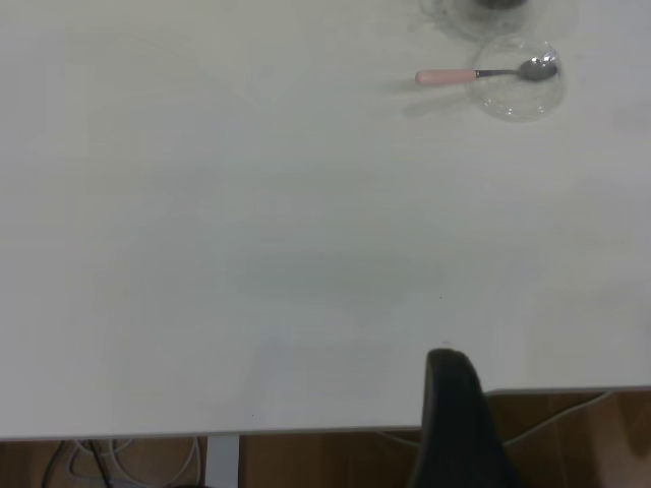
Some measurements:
Could you estimate how far the point at (493,74) is from the camera?
(A) 2.387 meters
(B) 4.883 meters
(C) 1.167 meters
(D) 0.571 meters
Answer: D
distance camera the point at (59,228)
(A) 0.956 meters
(B) 0.514 meters
Answer: B
Find the distance between the point at (135,350) and the camera.
(A) 0.228 meters
(B) 0.474 meters
Answer: B
How far away does the point at (306,406) sit from the point where this was shot?
(A) 0.253 meters
(B) 0.458 meters
Answer: B
distance camera the point at (190,336)
(A) 0.478 meters
(B) 0.846 meters
Answer: A
depth from camera for the point at (615,330)
(A) 0.300 meters
(B) 0.479 meters
(C) 0.188 meters
(D) 0.118 meters
Answer: B
